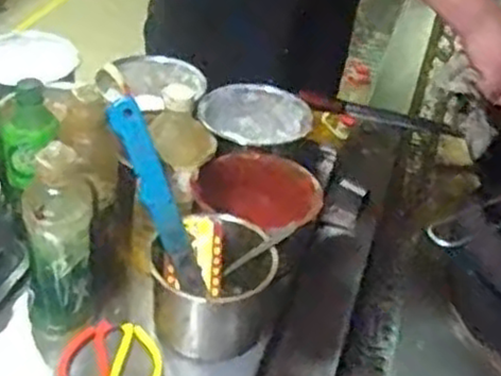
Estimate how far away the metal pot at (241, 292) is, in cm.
80.4
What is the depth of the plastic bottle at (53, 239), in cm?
76.3
